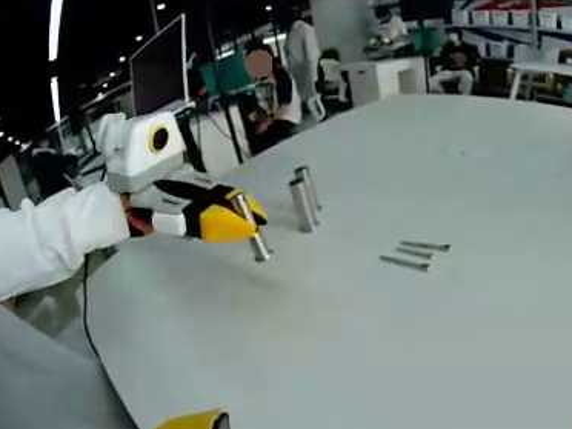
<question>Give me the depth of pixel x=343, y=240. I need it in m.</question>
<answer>0.364 metres</answer>
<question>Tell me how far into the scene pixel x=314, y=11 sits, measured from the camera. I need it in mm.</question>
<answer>5020 millimetres</answer>
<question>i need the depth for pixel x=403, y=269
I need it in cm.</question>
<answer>28.8 centimetres</answer>
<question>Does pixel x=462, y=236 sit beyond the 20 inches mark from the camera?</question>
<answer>no</answer>
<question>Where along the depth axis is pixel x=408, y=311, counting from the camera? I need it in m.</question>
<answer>0.242 metres</answer>
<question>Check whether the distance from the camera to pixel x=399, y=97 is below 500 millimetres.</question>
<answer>no</answer>
